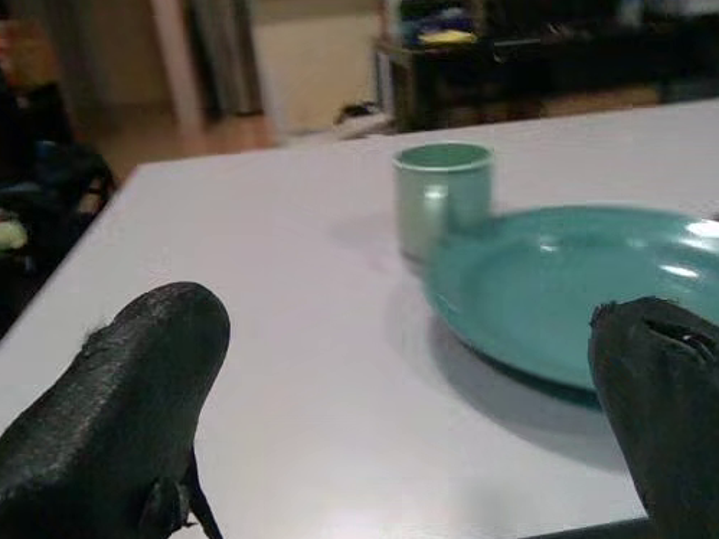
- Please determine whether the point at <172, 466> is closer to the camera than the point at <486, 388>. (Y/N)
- Y
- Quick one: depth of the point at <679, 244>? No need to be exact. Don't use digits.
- Sixteen inches
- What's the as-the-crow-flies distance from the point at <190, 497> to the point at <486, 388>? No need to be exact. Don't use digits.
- Nine inches
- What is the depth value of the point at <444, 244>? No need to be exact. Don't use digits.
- Sixteen inches
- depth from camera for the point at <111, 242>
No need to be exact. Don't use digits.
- Twenty-two inches
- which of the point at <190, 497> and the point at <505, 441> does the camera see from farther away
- The point at <505, 441>
